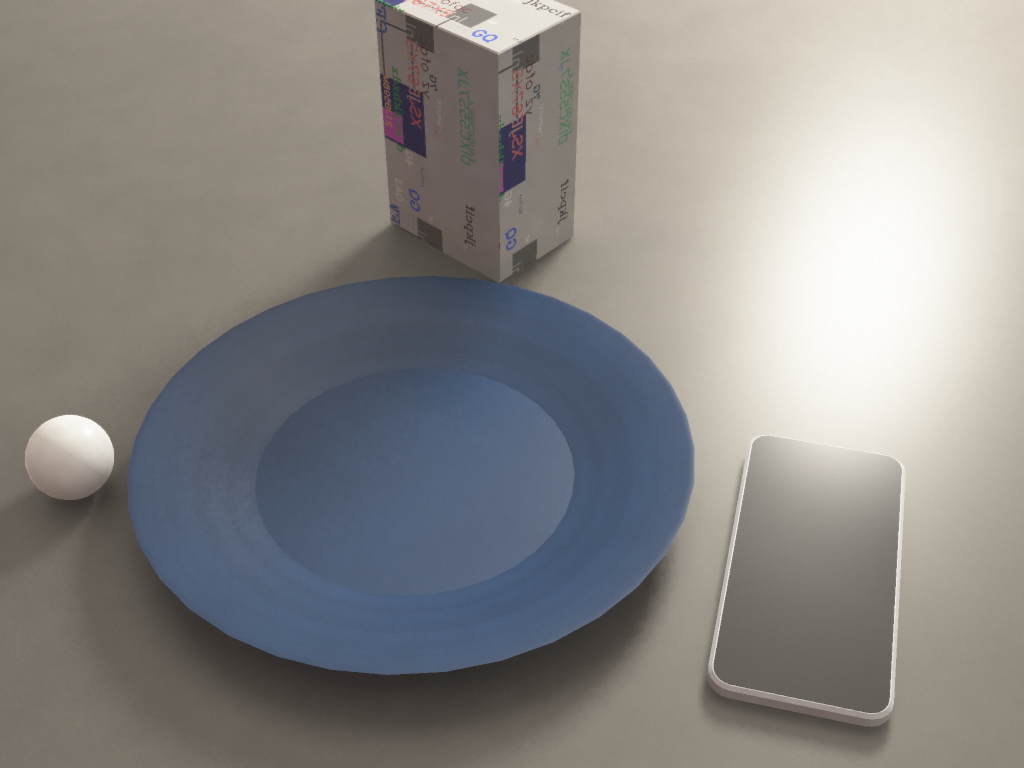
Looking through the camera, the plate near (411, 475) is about 0.643 m away.
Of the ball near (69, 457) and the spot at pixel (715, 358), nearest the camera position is the ball near (69, 457).
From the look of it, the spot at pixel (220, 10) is 1.024 m from the camera.
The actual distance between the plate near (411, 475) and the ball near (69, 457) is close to 0.157 m.
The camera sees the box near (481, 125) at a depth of 0.705 m.
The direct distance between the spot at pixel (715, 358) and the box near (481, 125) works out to 0.175 m.
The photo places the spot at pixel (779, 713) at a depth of 0.546 m.
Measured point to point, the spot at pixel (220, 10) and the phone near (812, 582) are 0.675 m apart.
